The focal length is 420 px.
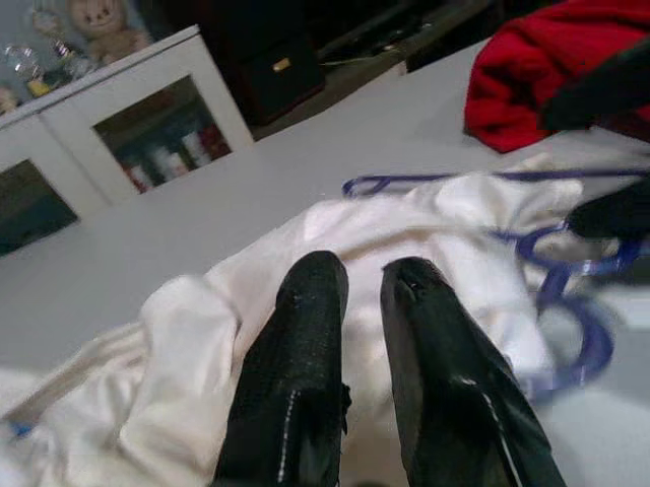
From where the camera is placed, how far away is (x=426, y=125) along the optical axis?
43.2 cm

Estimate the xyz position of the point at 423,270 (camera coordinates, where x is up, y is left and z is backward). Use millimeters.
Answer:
(-6, -20, -85)

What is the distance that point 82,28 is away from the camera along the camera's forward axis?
3.629 ft

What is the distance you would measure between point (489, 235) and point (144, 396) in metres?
0.16

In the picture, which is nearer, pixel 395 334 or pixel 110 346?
pixel 395 334

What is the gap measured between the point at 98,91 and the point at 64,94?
0.06 meters

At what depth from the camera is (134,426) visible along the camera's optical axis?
6.63 inches

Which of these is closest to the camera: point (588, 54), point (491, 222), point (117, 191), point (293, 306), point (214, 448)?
point (293, 306)

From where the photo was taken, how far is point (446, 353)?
6.3 centimetres

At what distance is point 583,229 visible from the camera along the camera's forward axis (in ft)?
0.52

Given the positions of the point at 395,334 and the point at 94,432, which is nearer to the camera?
the point at 395,334

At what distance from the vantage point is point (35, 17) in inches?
41.66

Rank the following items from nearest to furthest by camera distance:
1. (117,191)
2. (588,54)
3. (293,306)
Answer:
(293,306), (588,54), (117,191)

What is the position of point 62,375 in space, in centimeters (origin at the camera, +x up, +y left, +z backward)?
(-7.5, 14.9, -22.8)

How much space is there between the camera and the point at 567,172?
0.26 metres

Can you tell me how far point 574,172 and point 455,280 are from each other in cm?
16.4

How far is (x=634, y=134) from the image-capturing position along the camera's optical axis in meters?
0.27

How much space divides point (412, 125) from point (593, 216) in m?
0.32

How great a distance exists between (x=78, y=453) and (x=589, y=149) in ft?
1.11

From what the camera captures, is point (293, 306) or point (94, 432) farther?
point (94, 432)

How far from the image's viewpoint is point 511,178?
0.26 metres

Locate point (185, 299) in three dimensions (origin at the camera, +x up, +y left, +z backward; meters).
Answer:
(-0.028, 0.070, -0.199)

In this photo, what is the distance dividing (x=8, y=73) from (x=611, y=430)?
138.7 centimetres
